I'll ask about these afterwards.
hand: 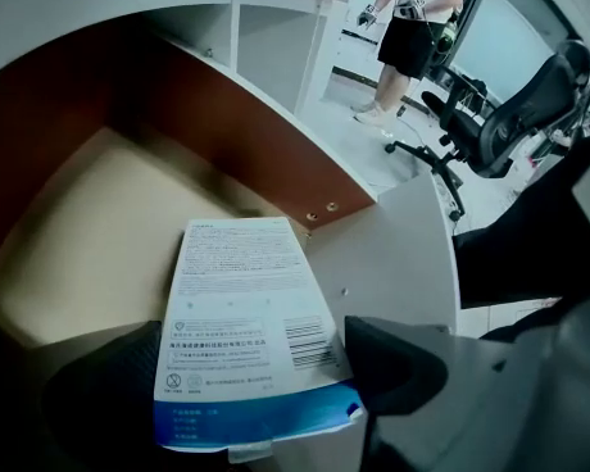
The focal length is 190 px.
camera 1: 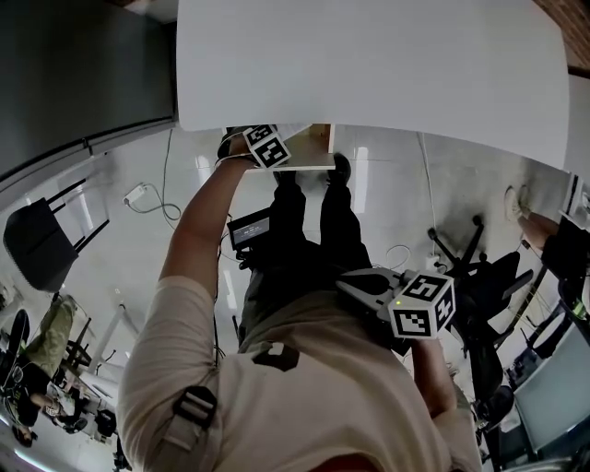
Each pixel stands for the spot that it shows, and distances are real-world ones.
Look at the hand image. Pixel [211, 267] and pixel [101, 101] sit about 19.6 centimetres from each other.
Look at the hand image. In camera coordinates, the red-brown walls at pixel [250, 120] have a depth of 14.8 centimetres.
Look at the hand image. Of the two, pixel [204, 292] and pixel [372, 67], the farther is pixel [372, 67].
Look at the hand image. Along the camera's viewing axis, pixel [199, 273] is 9.6 centimetres out.
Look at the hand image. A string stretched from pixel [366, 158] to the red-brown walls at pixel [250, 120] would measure 124.5 centimetres.
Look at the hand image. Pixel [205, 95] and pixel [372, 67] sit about 264.4 centimetres from each other.
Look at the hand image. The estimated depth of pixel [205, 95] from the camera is 12.9 centimetres.
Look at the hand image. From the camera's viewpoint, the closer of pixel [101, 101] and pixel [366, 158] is pixel [101, 101].
